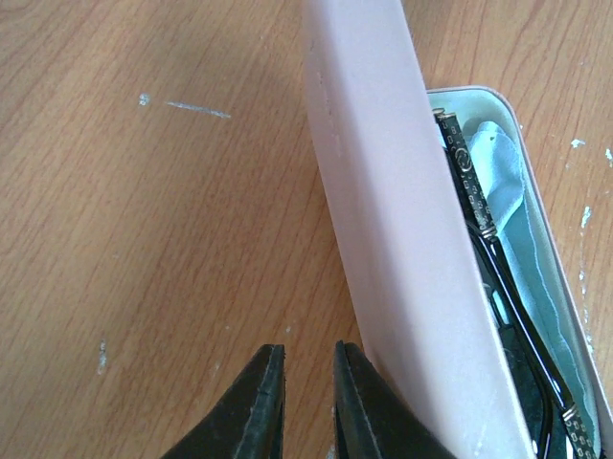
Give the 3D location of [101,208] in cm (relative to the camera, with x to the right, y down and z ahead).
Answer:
(-6.9, -0.7, 12.6)

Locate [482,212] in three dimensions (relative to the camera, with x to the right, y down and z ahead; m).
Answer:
(0.060, -0.006, 0.124)

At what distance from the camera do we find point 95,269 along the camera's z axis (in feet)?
0.402

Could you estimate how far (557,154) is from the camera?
0.546ft

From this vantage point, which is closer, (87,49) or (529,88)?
(87,49)

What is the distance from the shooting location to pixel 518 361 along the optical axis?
12.1 cm

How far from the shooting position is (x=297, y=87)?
0.484 ft

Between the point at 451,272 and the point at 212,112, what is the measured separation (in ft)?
0.367

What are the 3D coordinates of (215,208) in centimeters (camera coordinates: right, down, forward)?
(-3.1, -0.8, 13.3)

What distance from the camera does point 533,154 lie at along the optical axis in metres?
0.164

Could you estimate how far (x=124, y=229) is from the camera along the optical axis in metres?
0.126

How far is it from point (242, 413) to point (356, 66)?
6.0 centimetres

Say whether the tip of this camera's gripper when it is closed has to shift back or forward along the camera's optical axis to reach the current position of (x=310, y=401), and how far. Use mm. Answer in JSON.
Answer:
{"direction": "forward", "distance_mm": 33}

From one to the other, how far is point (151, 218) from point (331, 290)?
6.8cm

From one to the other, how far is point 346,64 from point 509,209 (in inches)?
4.35

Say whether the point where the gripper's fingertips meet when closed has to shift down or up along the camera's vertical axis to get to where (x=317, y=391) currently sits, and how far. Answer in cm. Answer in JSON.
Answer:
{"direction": "down", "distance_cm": 2.1}

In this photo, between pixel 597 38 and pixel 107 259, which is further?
pixel 597 38

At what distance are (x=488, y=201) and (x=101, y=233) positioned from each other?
143 mm

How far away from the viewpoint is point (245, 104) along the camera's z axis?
0.142m

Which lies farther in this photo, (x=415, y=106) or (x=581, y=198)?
(x=581, y=198)

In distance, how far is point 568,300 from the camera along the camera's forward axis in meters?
0.140

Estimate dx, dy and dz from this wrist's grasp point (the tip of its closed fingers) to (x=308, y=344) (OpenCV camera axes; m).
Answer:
(0.001, 0.005, 0.036)

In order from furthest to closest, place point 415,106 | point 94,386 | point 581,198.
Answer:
point 581,198 > point 94,386 > point 415,106

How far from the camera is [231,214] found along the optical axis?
134 mm

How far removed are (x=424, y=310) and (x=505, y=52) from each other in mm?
166

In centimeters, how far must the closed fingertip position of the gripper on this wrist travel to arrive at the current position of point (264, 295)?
4.1

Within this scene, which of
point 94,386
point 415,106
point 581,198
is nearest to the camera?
point 415,106
